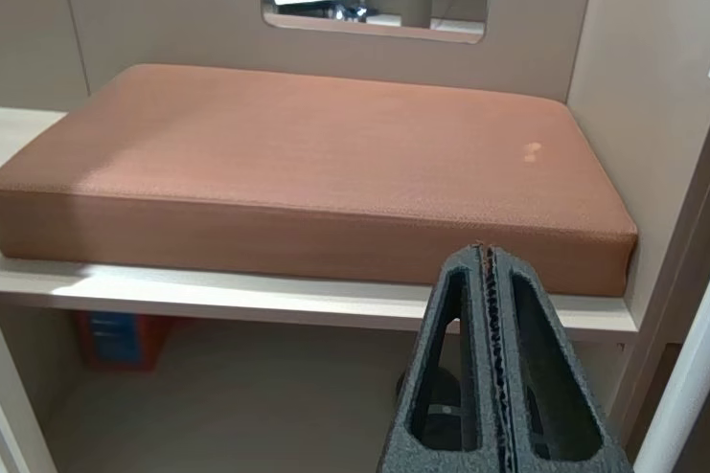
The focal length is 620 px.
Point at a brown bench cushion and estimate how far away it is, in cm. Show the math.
Position in the image: (223, 169)
Edges: (14, 156), (617, 195)
Span in the image = √((617 - 14)² + (195 - 156)²) = 604 px
Actual span ≈ 65.2 cm
Depth = focal length × actual span / span in the image = 620 × 65.2 / 604 = 66.9 cm
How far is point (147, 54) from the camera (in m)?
0.93
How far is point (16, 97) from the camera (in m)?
0.96
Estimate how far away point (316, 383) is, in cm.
101.1
